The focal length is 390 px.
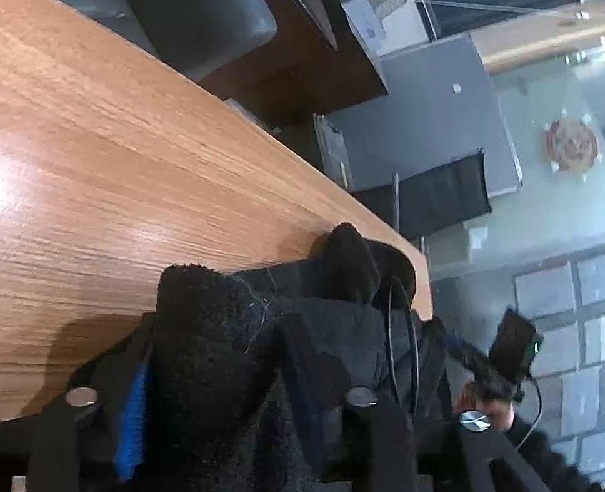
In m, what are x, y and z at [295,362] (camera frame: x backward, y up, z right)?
(-0.094, -0.029, -0.001)

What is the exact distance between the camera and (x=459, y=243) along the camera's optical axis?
6.326 feet

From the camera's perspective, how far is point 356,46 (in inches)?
53.16

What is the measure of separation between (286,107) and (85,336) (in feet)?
5.57

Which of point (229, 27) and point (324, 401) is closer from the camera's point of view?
point (324, 401)

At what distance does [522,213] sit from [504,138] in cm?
39.1

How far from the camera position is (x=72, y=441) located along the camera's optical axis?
0.06 meters

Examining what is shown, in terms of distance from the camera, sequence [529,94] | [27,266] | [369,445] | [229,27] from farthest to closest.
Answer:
[529,94]
[229,27]
[27,266]
[369,445]

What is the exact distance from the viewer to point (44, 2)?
0.11 m

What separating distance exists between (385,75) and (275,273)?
2081 millimetres

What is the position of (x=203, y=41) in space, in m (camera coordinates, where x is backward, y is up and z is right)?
(-0.530, 0.319, -0.144)

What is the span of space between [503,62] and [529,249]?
3.362ft

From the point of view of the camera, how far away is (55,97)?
4.48 inches

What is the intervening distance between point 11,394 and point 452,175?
60.02 inches

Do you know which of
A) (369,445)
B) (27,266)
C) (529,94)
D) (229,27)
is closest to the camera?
(369,445)

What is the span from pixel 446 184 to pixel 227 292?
1.50m

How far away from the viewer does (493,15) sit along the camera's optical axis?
1.73m

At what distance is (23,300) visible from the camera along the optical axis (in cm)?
9.2

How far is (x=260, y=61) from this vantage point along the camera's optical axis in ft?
4.05

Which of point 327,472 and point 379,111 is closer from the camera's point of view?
point 327,472

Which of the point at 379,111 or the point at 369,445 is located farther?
the point at 379,111

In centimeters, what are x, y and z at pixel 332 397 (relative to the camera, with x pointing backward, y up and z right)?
(-8.2, -3.4, 0.8)

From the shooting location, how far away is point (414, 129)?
1.93 m
